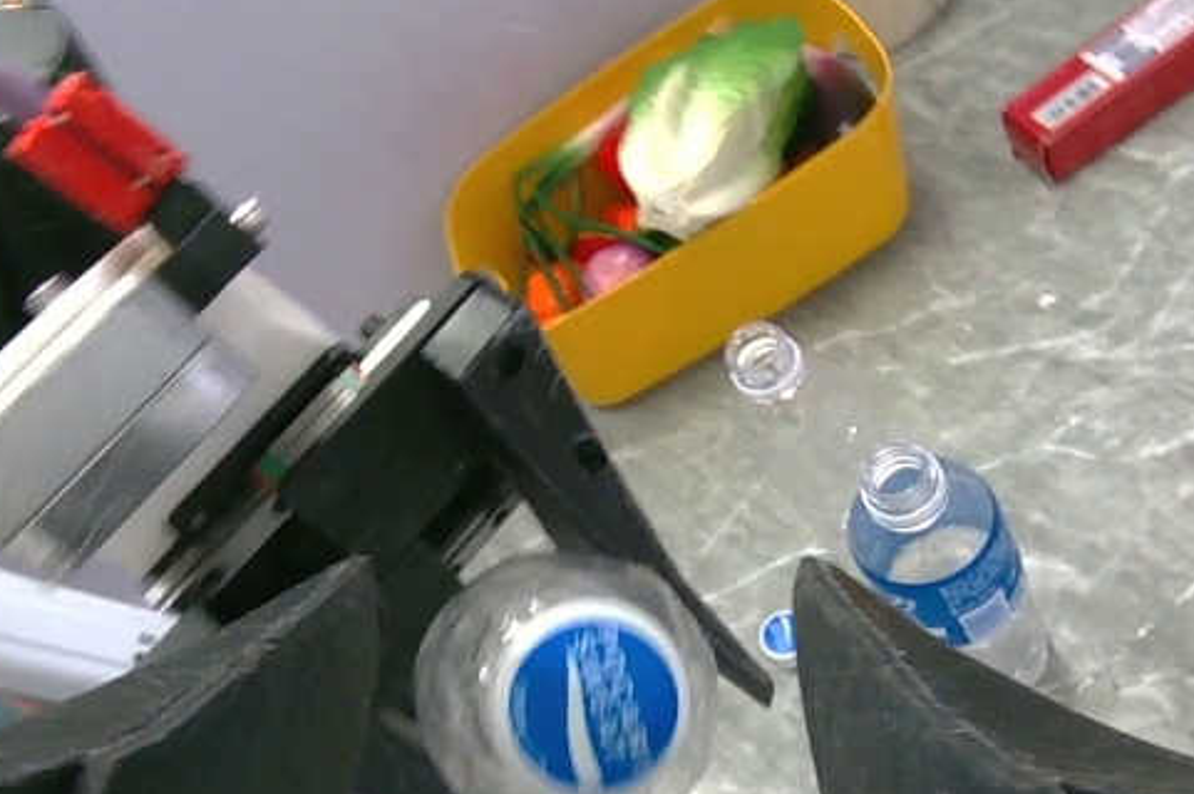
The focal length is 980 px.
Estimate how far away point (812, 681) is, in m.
0.131
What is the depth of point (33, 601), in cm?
47.6
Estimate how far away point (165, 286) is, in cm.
14.1
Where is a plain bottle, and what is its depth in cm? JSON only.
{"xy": [760, 363], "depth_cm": 41.9}
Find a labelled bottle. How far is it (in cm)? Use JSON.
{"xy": [934, 569], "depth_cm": 38.1}
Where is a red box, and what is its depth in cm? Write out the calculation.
Pixel: (1158, 43)
Opposite edges: (1133, 10), (1188, 90)
Span in pixels = √((1188 − 1133)² + (90 − 10)²) = 97 px
True span ≈ 6.2 cm
Distance from the camera = focal length × true span ÷ span in pixels = 980 × 6.2 ÷ 97 = 62.6 cm
